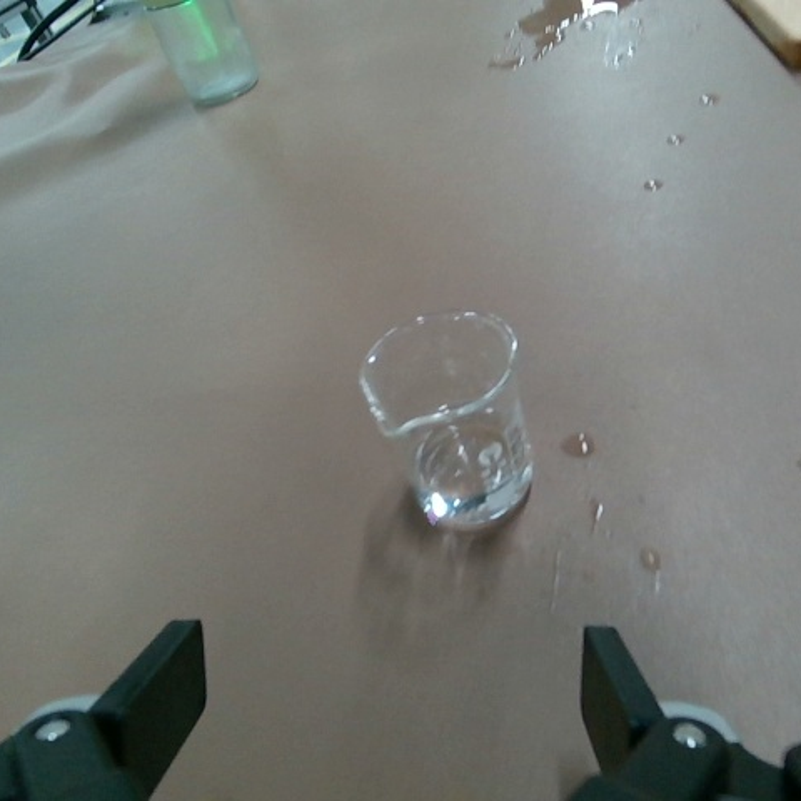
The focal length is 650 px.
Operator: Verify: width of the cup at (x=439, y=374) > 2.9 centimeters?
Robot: Yes
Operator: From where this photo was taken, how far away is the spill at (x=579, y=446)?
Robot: The camera is 23 centimeters from the spill at (x=579, y=446).
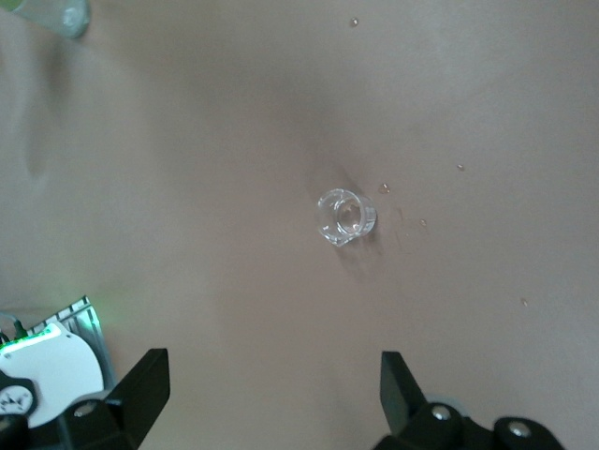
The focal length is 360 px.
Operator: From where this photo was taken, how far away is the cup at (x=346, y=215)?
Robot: The camera is 39 centimeters from the cup at (x=346, y=215).
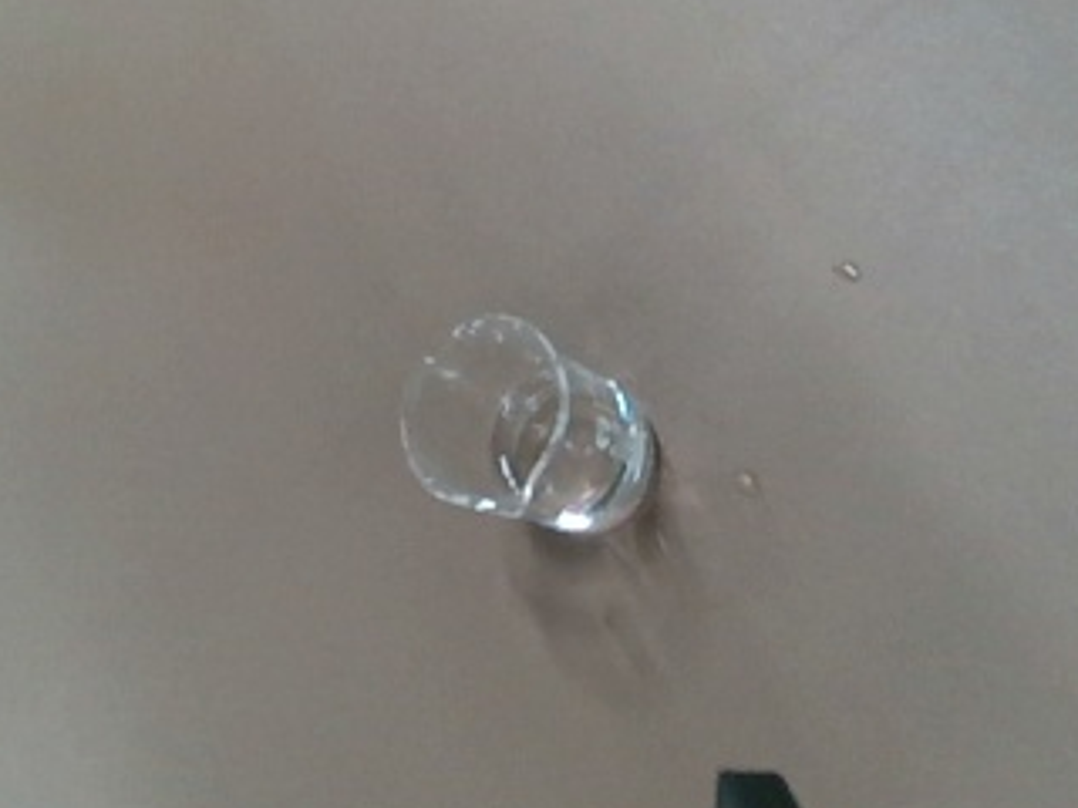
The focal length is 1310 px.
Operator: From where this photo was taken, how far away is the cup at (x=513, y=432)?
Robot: The camera is 38 centimeters from the cup at (x=513, y=432).
